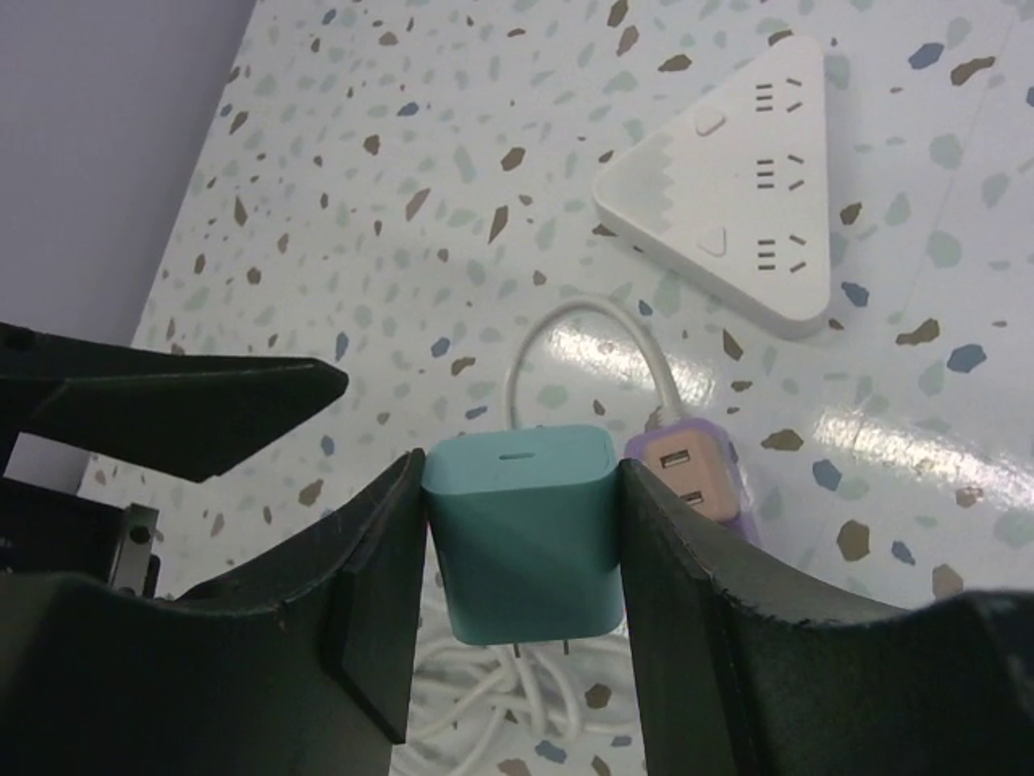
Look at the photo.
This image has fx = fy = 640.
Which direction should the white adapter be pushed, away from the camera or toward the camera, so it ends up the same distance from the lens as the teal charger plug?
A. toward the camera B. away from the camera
A. toward the camera
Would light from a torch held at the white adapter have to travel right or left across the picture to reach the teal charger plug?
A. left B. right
A. left
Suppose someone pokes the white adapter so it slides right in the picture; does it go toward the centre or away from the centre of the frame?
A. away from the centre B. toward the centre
A. away from the centre
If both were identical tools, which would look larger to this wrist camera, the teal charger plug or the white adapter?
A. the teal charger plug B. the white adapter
A. the teal charger plug
